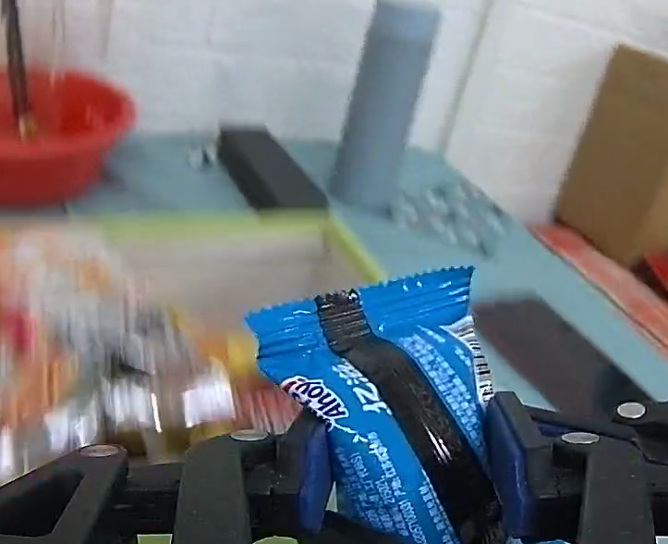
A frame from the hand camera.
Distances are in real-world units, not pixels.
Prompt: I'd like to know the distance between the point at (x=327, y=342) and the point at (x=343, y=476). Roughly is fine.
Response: 31 millimeters

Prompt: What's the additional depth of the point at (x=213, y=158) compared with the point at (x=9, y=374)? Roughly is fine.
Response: 428 millimeters

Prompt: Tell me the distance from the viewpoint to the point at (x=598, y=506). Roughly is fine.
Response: 79 millimeters

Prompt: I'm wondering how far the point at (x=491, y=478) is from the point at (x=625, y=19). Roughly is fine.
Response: 835 millimeters

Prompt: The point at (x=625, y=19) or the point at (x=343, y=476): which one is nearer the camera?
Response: The point at (x=343, y=476)

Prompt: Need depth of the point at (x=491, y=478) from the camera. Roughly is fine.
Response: 127 millimeters

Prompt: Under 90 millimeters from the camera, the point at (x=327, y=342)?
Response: No

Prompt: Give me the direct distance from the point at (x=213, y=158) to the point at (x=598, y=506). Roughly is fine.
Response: 594 millimeters

